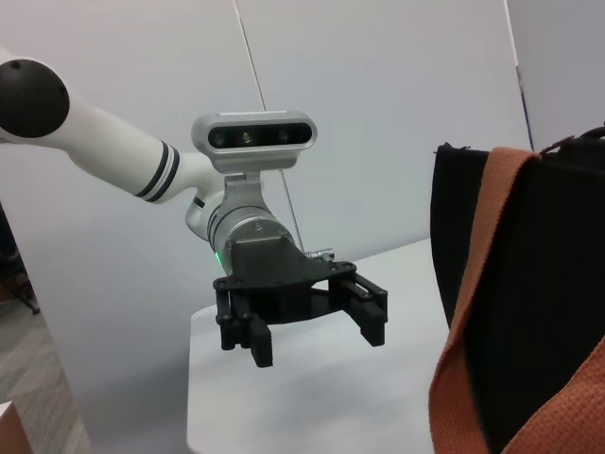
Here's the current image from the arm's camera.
<question>Tell me the distance from the viewpoint to the surface at <4, 340>.</question>
<answer>About 154.6 inches.</answer>
<question>The surface at <47, 426> from the surface at <225, 410>, distance?</question>
<answer>About 88.5 inches.</answer>
<question>Would the surface at <225, 410> be more than 29 inches from the camera in this shot?</question>
<answer>Nope.</answer>
<question>Which is at less depth: the surface at <225, 387> or the surface at <69, 78>?</question>
<answer>The surface at <225, 387>.</answer>
<question>In this picture, how far from the camera is the surface at <47, 426>?</question>
<answer>About 94.8 inches.</answer>
<question>At what distance from the camera does the surface at <333, 235> appear?</question>
<answer>About 35.5 inches.</answer>
<question>What's the camera depth reading for the surface at <203, 56>?</question>
<answer>About 32.5 inches.</answer>
